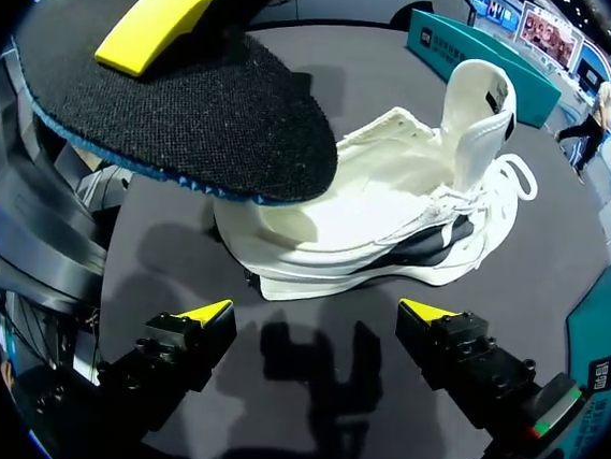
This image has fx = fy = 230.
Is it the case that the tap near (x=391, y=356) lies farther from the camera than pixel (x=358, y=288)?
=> There isn't a tap in this view.
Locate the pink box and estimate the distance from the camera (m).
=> I can't find the pink box in this picture.
How distant is pixel (x=290, y=63) from pixel (x=217, y=275)? Use a full sentence.
=> A string stretched from pixel (x=217, y=275) to pixel (x=290, y=63) would measure 0.454 m.
